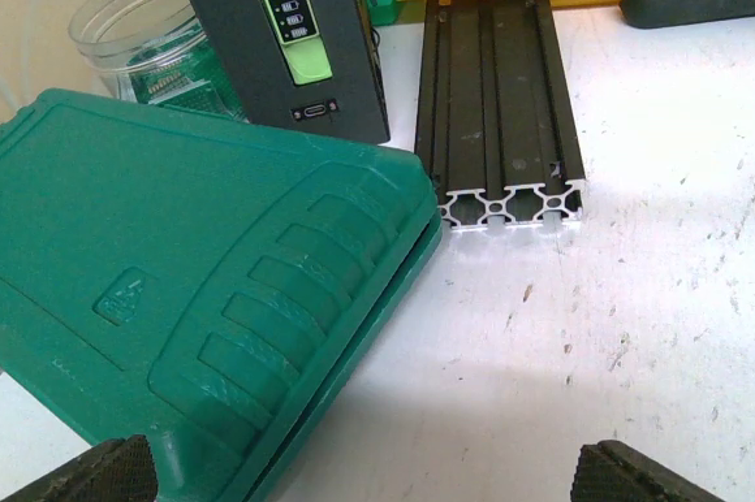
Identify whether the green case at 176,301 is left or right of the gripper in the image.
left
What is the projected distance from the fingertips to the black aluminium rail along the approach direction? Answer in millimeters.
about 152 mm
